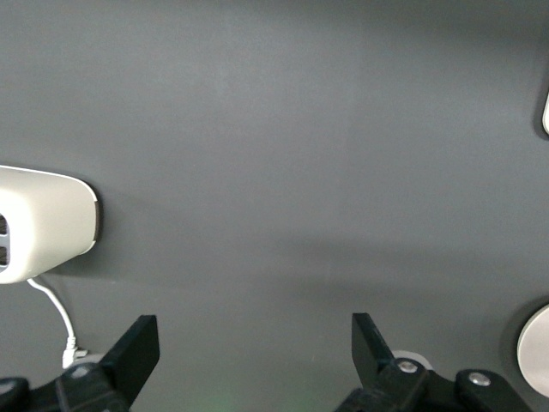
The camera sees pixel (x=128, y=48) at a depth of 521 mm.
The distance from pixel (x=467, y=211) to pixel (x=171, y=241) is 505 mm.
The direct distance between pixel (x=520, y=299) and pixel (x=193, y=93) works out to 658 mm.
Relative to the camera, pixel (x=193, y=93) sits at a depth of 531 mm.
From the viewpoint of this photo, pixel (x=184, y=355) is 621 mm away.
